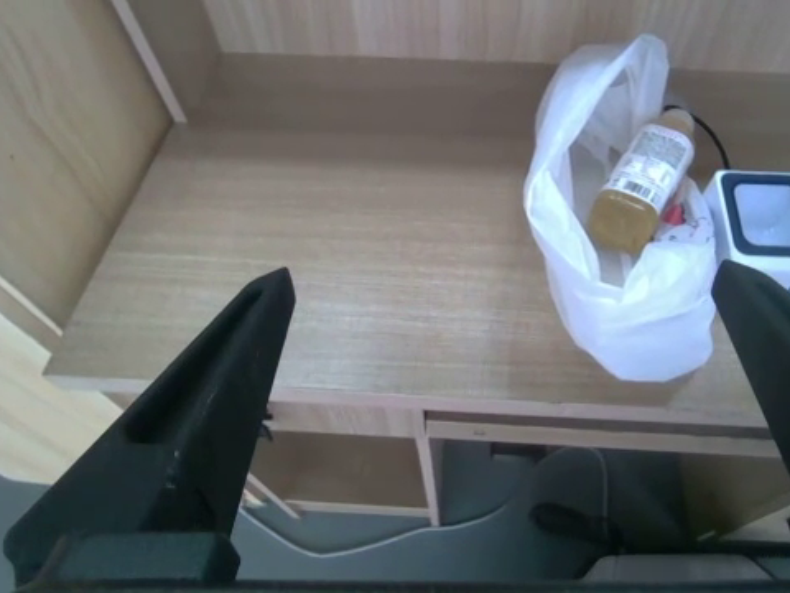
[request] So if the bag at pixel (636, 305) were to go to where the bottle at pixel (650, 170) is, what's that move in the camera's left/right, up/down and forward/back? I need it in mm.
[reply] right 57 mm, then up 111 mm, then forward 129 mm
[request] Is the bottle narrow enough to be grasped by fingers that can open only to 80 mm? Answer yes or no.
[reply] yes
